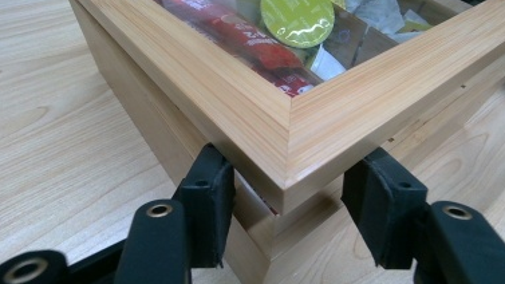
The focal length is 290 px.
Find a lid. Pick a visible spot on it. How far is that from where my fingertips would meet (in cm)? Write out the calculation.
Where the fingertips would meet: pixel (286, 164), depth: about 11.4 cm
Lid: pixel (298, 11), depth: about 20.0 cm
Forward = object depth - fingertip depth = 20.0 - 11.4 = 8.6 cm
Right of the fingertips: about 1.6 cm
Down from the fingertips: about -10.0 cm
Straight-line distance = sqrt(forward^2 + right^2 + down^2) = sqrt(8.6^2 + 1.6^2 + (-10.0)^2) = 13.3 cm
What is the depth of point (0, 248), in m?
0.159
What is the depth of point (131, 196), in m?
0.185
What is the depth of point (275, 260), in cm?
9.1
